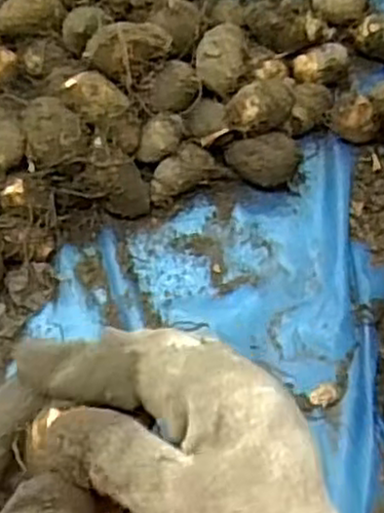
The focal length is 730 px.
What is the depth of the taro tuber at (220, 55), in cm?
52.6
